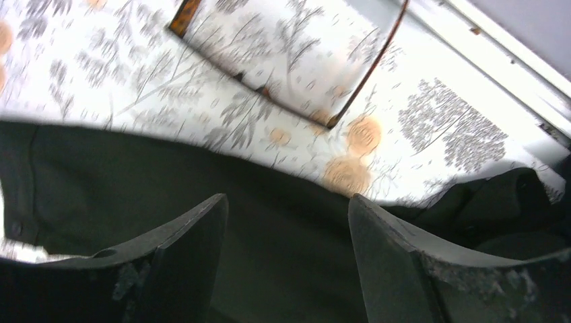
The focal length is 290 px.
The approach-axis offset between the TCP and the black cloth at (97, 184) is 7.9 cm.
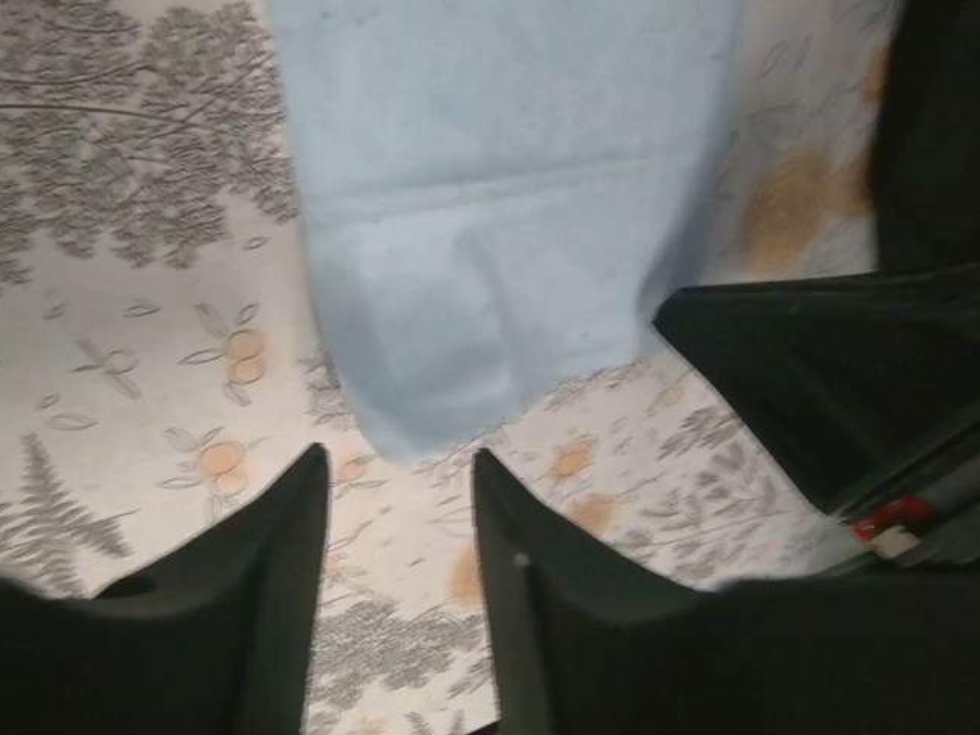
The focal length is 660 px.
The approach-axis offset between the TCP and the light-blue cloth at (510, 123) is 8.6 cm.
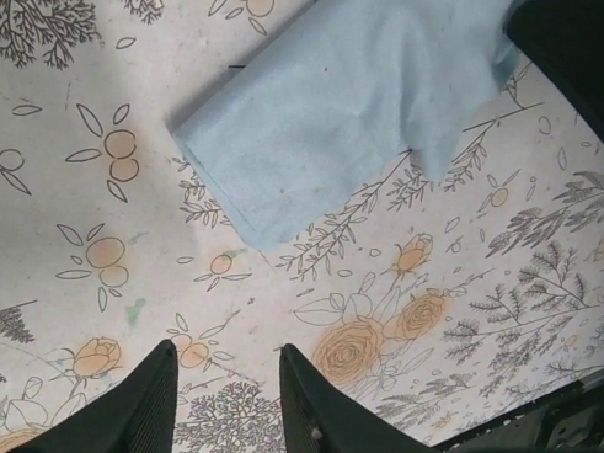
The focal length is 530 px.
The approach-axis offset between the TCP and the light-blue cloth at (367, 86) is 8.5 cm.
